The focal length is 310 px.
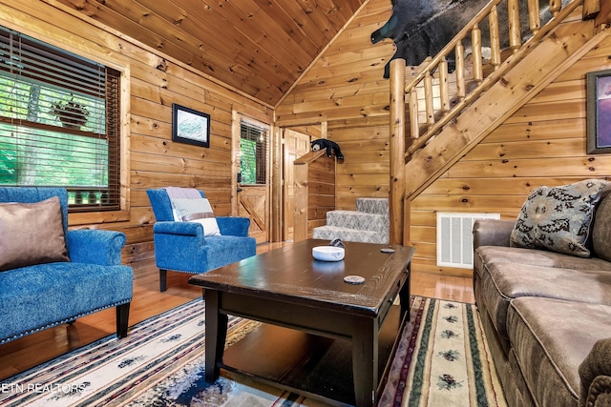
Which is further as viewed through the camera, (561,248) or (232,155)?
(232,155)

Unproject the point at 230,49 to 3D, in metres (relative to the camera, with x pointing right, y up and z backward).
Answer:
(-0.92, 1.90, -3.85)

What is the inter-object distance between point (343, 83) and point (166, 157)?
2.93 m

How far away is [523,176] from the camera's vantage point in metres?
2.90

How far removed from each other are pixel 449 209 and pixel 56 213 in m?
3.12

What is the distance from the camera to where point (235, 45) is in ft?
12.6

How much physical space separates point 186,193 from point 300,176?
1506 millimetres

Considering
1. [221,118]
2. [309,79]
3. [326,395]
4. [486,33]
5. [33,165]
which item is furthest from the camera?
[309,79]

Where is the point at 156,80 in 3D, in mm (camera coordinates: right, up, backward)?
(-1585, 1306, -3330)

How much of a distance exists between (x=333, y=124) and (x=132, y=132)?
2.93m

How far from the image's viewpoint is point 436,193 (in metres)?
3.15

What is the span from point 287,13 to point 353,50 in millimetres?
1340

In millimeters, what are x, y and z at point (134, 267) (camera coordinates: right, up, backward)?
(-1714, -640, -3141)

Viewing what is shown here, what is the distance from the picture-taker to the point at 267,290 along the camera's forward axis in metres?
1.14

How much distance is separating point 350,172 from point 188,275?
2811mm

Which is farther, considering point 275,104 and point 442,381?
point 275,104

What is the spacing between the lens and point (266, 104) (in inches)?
204

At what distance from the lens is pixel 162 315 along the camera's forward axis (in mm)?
2049

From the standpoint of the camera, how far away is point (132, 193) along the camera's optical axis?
3115 millimetres

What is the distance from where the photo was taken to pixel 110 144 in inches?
116

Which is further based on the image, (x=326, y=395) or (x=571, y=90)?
(x=571, y=90)

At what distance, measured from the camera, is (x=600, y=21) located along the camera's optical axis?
2.68m

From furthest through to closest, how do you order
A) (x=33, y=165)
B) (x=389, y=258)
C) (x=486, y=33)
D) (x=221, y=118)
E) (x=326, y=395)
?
(x=221, y=118)
(x=486, y=33)
(x=33, y=165)
(x=389, y=258)
(x=326, y=395)
